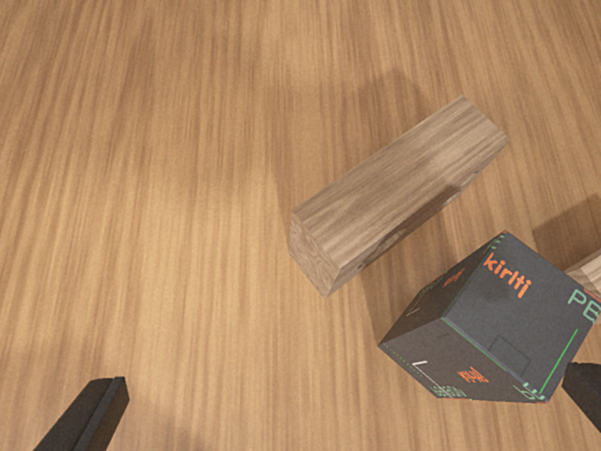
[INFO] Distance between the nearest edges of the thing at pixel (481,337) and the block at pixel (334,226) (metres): 0.025
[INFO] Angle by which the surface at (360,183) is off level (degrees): 0
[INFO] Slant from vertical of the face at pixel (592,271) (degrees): 90
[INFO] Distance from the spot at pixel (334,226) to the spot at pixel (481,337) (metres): 0.064
